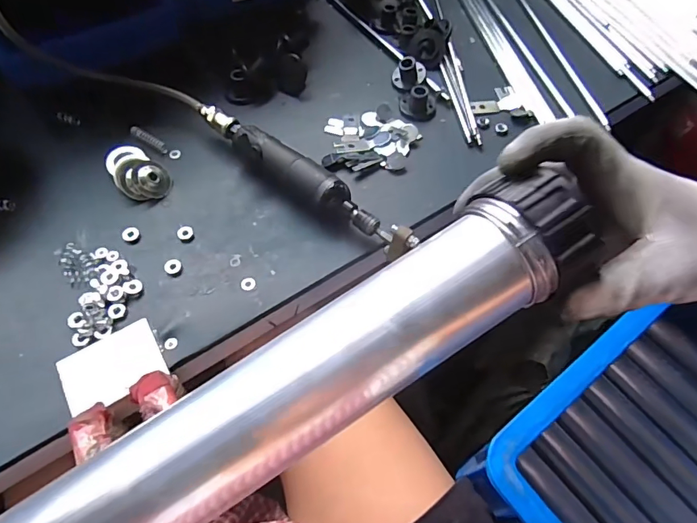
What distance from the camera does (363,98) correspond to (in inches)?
21.79

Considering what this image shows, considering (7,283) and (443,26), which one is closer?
(7,283)

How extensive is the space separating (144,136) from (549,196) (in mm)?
446

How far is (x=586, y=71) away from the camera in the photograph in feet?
1.954

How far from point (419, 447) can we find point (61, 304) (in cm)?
35.2

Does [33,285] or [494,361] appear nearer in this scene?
[33,285]

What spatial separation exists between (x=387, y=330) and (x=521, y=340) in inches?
25.25

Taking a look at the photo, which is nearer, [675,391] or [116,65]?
[116,65]

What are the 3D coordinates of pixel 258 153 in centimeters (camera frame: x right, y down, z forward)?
(-9.0, -10.8, 44.9)

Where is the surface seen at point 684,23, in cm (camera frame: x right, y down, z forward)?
(48.1, -34.1, 64.0)

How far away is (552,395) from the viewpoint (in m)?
0.445

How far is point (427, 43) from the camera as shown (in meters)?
0.585

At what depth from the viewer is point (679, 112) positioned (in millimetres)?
754

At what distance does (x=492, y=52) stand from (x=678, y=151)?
410 millimetres

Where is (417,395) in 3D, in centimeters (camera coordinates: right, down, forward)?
(11.6, 22.4, 74.7)

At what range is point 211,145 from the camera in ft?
1.646

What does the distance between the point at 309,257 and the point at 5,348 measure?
0.267m

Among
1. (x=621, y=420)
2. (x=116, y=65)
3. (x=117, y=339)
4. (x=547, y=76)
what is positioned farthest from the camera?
(x=621, y=420)

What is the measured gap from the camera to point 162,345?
14.90 inches

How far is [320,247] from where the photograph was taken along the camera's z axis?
1.418 ft

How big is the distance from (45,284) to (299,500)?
30.9cm

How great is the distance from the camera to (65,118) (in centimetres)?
51.0

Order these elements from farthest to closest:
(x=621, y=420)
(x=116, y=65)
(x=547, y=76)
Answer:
(x=621, y=420) > (x=547, y=76) > (x=116, y=65)
